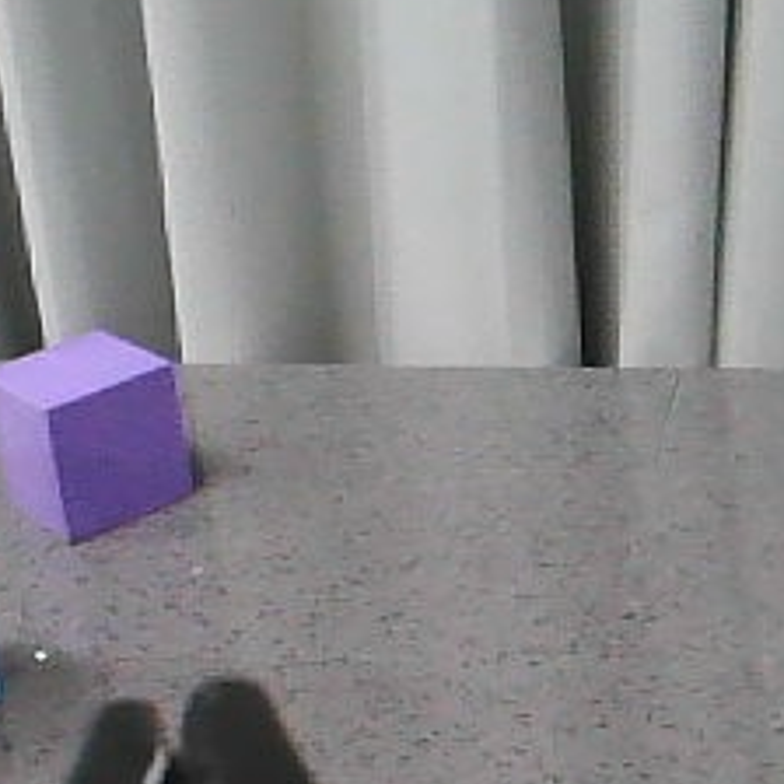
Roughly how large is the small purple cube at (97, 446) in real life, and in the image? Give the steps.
True span ≈ 8.2 cm
Edges: (66, 340), (122, 528)
Span in the image = √((122 - 66)² + (528 - 340)²) = 196 px
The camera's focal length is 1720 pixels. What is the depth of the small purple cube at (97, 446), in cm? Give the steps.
Distance = focal length × true span / span in the image = 1720 × 8.2 / 196 = 72.0 cm
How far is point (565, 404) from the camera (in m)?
0.737
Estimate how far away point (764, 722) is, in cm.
51.4
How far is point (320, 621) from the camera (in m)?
0.603
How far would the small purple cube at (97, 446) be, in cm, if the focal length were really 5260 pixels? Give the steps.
Distance = focal length × true span / span in the image = 5260 × 8.2 / 196 = 220.1 cm
